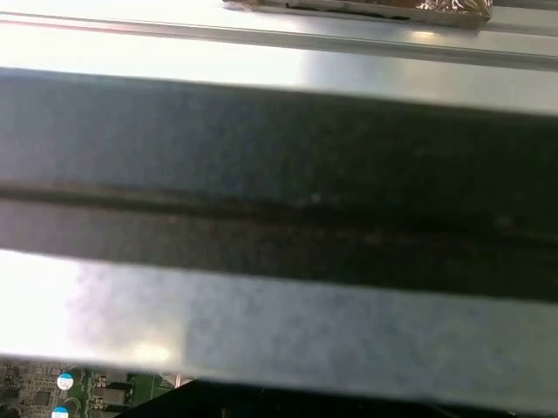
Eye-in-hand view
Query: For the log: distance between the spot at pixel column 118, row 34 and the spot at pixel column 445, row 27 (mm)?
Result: Around 198 mm.
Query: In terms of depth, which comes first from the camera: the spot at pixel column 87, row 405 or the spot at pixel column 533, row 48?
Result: The spot at pixel column 87, row 405.
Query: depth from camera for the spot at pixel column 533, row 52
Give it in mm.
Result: Around 204 mm.
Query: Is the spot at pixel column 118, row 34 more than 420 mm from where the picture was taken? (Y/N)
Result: N.
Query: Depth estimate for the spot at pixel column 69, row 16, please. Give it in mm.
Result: Around 209 mm.
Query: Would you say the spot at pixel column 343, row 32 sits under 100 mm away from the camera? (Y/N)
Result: N.
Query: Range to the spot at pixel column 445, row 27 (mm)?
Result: Around 206 mm.
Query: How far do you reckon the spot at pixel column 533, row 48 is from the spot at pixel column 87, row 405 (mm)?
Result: Around 312 mm.
